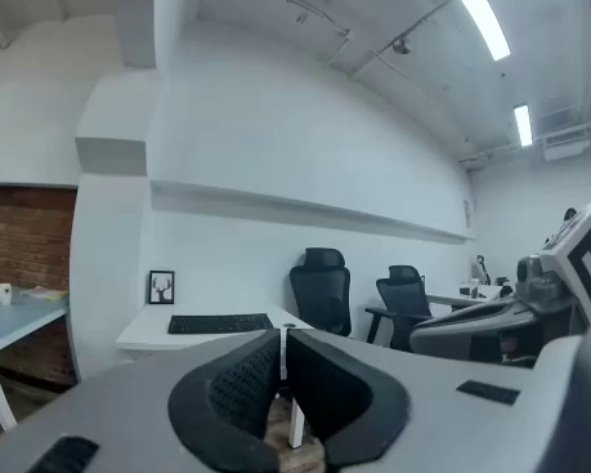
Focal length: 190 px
1. Is pixel column 393, row 143 at a shallower depth than pixel column 327, row 309?
No
2. Is pixel column 424, row 98 at a shallower depth than pixel column 162, row 226?
No
3. Is pixel column 250, row 228 at a shallower depth than pixel column 162, row 263?
No
4. How far off is pixel column 281, row 299 from whoever took this picture, in m?
1.37
5. Estimate, in the real 3D scene, the distance from pixel column 250, row 228 to pixel column 162, row 263. (Unit: m)
0.61
6. So how far is pixel column 162, row 226 from pixel column 393, row 143, in m?
2.45
